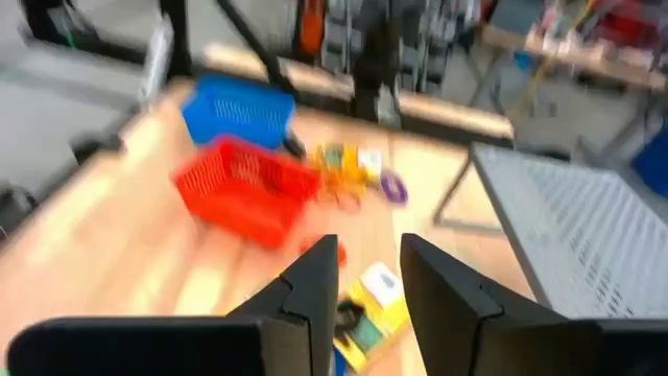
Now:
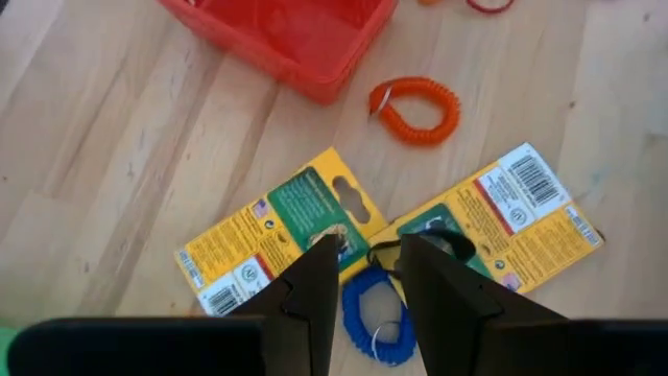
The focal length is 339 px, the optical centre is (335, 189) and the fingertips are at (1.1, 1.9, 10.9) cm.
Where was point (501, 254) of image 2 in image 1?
[380, 318]
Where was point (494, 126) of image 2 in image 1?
[363, 257]
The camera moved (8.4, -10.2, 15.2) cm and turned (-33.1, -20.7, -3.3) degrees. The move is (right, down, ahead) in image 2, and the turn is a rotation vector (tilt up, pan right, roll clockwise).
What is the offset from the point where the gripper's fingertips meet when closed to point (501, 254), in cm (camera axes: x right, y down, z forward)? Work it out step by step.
Same point in image 1: (380, 318)
Lens distortion: small
Without the rotation = (380, 318) rotated by (33.1, 20.7, 3.3) degrees = (512, 123)
Disparity in y = 123 - 254 = -131 px
Pixels from centre = 123 - 189 = -66 px
Depth = (focal length * move down - pixels from centre * move ahead) / disparity = (339 * (-10.2) - (-66) * 15.2) / (-131) = (-3457.8 - (-1003.2)) / (-131) = -2454.6 / (-131) = 18.7 cm
Right of the camera = (x - centre x) * depth / focal length = (501 - 335) * 18.7 / 339 = 9.2 cm
Down from the camera = (y - centre y) * depth / focal length = (254 - 189) * 18.7 / 339 = 3.6 cm
Offset = (right, down, depth) - fingertips = (9.2, 3.6, 18.7) - (1.1, 1.9, 10.9) = (8.1, 1.7, 7.8) cm
Is that point where the fingertips would close? no
